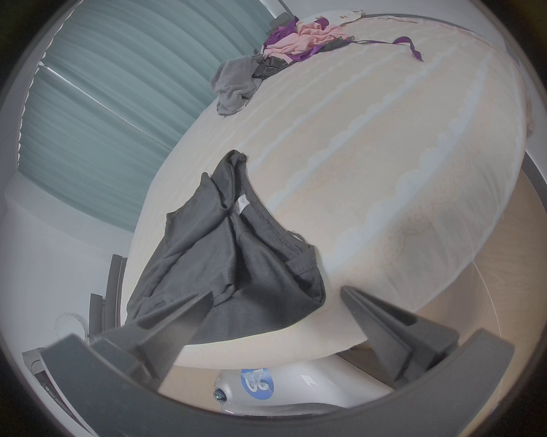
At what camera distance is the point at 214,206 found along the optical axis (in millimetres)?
164

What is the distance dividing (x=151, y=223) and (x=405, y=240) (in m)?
0.658

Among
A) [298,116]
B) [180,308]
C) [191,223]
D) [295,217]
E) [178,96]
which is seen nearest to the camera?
[180,308]

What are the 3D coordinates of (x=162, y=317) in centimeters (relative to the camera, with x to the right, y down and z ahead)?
(-5.2, 4.6, 5.1)

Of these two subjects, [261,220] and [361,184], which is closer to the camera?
[361,184]

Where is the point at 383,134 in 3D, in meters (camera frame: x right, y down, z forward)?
(0.095, -0.072, 0.098)

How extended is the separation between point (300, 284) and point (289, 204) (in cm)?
6.8

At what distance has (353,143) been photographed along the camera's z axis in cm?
11.3

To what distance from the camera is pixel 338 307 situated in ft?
0.266

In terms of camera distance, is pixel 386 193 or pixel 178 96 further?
pixel 178 96

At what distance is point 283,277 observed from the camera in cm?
9.4

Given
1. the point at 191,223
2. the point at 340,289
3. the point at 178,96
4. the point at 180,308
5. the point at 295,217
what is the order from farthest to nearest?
the point at 178,96 → the point at 191,223 → the point at 295,217 → the point at 340,289 → the point at 180,308

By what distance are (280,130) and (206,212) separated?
0.482ft

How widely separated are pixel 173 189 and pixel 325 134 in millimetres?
459

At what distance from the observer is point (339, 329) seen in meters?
0.077

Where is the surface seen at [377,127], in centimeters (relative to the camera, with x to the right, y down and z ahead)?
(9.5, -8.3, 10.3)

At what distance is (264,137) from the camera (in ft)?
0.658

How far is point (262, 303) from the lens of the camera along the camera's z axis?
98 millimetres

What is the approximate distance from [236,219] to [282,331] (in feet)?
0.359

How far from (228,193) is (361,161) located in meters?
0.145

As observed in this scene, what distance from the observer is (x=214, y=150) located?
0.299m

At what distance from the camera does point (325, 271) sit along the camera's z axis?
3.64 inches
